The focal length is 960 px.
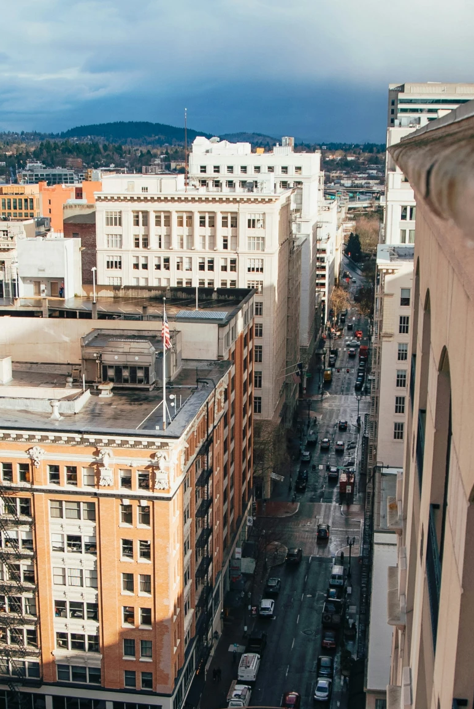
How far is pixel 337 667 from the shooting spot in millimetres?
66241

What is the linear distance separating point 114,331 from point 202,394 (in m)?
12.5

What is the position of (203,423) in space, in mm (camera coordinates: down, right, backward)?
(4372, -2142, -60321)

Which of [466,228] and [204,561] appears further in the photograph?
[204,561]

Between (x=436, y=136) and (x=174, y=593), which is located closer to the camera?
(x=436, y=136)

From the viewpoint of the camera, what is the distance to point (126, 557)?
52.8 m

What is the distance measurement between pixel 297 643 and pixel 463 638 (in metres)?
64.3

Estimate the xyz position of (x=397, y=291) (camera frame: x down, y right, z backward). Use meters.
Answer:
(-4.37, 11.30, -68.26)

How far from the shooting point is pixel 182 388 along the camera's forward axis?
64.6 metres

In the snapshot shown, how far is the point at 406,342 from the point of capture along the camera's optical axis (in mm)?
68894

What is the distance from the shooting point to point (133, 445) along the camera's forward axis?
5121 cm

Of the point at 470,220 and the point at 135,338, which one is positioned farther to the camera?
the point at 135,338

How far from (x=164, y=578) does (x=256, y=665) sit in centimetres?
1619

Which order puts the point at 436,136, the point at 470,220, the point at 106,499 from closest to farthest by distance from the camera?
the point at 470,220
the point at 436,136
the point at 106,499

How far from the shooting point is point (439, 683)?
980 cm

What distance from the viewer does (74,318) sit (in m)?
78.3

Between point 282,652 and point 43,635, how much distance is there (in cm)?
2061

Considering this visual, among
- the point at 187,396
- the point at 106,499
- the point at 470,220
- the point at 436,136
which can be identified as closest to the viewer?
the point at 470,220

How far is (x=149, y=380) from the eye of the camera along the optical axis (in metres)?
65.0

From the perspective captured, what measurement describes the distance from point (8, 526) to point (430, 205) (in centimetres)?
5172

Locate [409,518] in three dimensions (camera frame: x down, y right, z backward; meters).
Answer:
(3.41, 3.57, -19.71)

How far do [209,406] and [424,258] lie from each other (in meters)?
44.9

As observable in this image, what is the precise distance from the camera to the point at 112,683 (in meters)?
54.0
